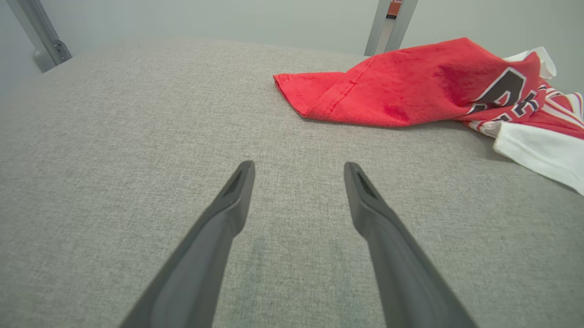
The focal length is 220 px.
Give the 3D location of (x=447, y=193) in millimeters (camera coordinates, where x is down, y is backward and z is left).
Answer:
(31, -172, -122)

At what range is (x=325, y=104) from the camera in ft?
0.701

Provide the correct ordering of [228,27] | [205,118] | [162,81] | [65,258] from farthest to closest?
[228,27] > [162,81] > [205,118] > [65,258]

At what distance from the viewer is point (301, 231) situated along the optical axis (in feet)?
0.479

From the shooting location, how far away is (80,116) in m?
0.205

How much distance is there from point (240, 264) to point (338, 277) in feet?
0.193

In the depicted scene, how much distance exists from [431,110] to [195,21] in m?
0.682

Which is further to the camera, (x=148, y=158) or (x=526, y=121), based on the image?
(x=526, y=121)

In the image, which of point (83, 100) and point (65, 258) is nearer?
point (65, 258)

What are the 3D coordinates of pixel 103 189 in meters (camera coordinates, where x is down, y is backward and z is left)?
(0.025, -0.154, 0.136)

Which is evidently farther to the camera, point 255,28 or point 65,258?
point 255,28

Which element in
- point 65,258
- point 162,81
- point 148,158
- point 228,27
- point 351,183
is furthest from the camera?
point 228,27

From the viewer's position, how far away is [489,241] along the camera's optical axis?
149 mm

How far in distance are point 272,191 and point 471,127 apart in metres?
0.218

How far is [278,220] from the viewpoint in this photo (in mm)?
150

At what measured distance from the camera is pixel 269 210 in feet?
0.504

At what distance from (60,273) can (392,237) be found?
177 millimetres

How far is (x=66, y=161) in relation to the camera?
16.7 centimetres

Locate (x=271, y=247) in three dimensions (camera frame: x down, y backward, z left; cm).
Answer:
(5.8, -13.8, 1.3)

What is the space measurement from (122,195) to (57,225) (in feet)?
0.135

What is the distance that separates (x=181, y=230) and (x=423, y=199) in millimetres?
174

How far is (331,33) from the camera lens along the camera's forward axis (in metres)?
0.640

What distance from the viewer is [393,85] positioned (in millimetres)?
220
